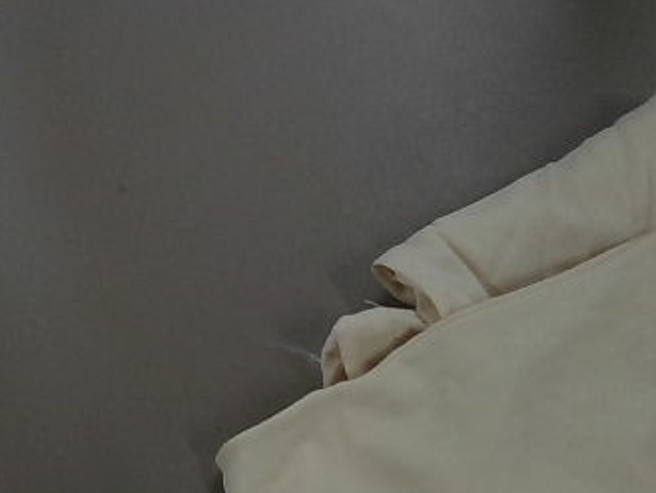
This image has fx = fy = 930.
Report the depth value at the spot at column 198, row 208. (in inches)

Approximately 13.3 inches

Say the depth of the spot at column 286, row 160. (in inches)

Approximately 13.7 inches

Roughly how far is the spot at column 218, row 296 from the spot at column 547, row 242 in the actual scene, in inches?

Approximately 4.5 inches

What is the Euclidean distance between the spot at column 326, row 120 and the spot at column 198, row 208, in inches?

Approximately 2.4 inches

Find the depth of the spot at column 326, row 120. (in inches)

Approximately 14.1 inches

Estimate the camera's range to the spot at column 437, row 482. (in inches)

Approximately 11.3 inches

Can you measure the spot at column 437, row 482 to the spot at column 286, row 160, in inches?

Approximately 5.2 inches

